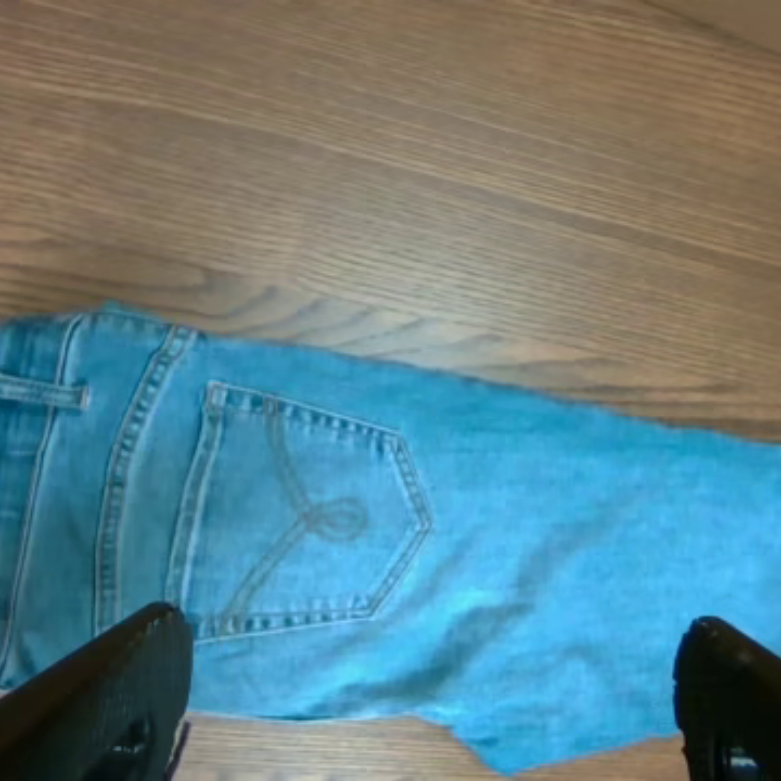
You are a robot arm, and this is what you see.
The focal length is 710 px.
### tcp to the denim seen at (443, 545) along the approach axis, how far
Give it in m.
about 0.287 meters

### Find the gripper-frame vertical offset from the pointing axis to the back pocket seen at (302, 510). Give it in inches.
down 6.9 inches

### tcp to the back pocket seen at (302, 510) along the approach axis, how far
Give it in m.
about 0.275 meters

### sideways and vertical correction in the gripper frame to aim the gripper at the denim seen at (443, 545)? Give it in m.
right 0.003 meters and down 0.211 meters

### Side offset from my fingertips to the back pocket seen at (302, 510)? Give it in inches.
left 3.2 inches

